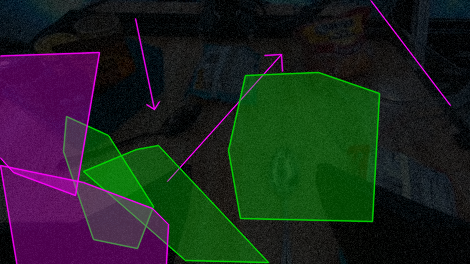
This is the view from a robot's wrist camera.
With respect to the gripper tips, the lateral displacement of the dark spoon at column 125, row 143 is 16.5 centimetres left.
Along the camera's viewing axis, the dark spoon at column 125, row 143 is 33.1 centimetres out.
